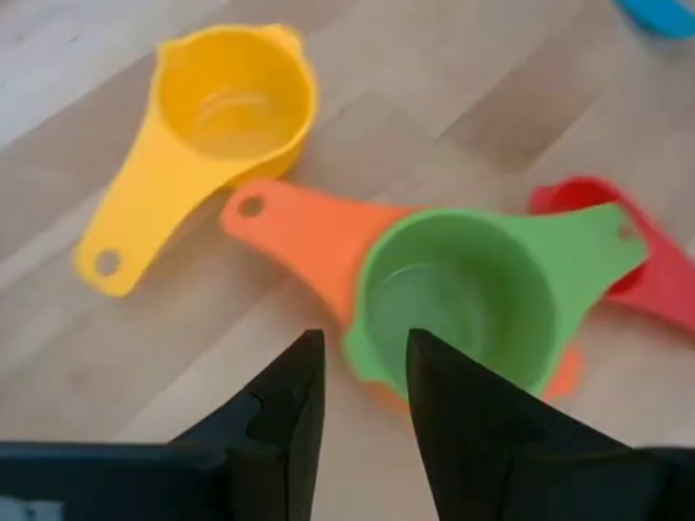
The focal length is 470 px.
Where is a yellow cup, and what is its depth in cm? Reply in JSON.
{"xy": [233, 99], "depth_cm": 23.9}
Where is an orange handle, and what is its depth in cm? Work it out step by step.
Pixel: (313, 230)
Endpoints: (238, 188), (363, 259)
Size in pixels = √((363 - 238)² + (259 - 188)²) = 144 px
True size ≈ 5.9 cm
Distance from the camera = focal length × true size / size in pixels = 470 × 5.9 / 144 = 19.3 cm
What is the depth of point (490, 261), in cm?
19.8
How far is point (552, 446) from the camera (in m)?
0.057
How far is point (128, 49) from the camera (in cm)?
25.2
